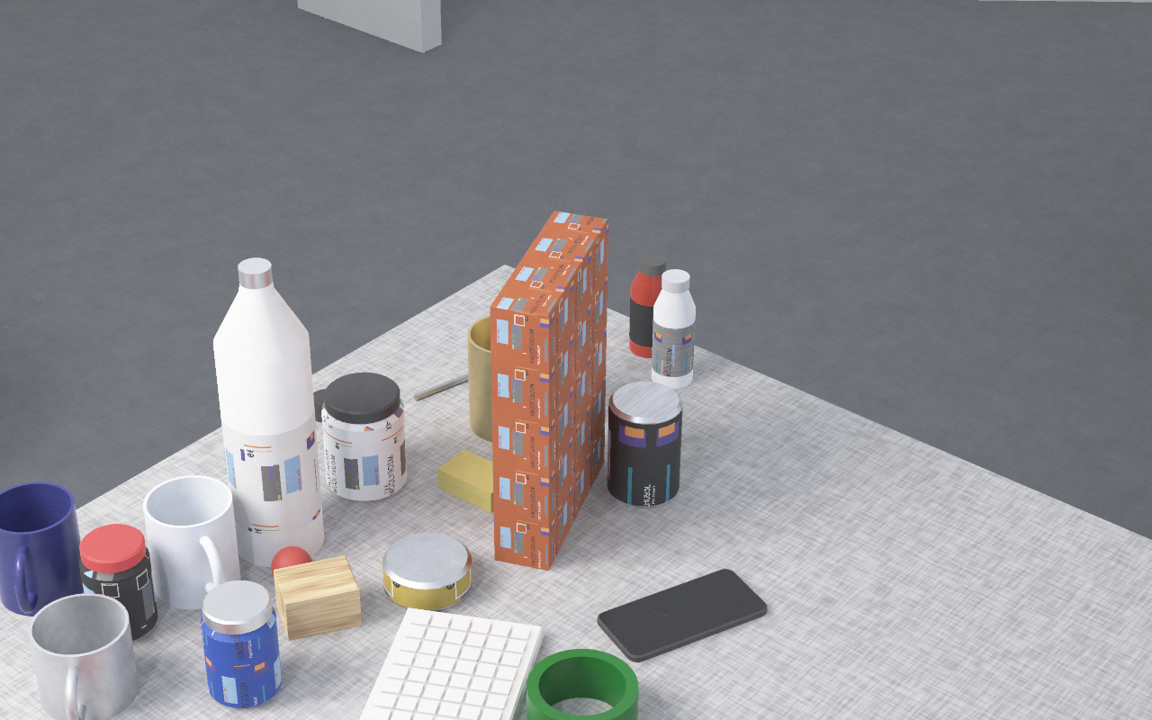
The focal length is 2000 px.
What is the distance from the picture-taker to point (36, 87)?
4723mm

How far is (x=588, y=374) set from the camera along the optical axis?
6.438 feet

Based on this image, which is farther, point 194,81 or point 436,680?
point 194,81

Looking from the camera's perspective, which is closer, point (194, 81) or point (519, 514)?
point (519, 514)

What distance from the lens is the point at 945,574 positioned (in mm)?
1940

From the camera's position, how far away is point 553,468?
74.52 inches

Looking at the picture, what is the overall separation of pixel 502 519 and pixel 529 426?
11.8 centimetres

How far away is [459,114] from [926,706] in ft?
9.911

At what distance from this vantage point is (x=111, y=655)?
5.678 feet

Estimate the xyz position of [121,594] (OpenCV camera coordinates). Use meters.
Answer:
(-0.410, 0.212, 1.811)

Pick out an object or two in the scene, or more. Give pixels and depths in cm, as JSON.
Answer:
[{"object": "mug", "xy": [40, 553], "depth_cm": 184.1}, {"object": "can", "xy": [644, 444], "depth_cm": 198.1}]

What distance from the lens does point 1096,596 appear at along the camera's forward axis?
1.914 m

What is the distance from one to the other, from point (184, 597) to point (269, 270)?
1.065 ft

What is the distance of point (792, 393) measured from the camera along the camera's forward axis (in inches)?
86.92

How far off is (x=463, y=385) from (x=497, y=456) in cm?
34.1

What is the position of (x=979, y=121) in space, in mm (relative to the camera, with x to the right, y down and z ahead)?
(928, -547, 4603)

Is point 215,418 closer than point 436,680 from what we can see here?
No

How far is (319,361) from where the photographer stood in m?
3.717
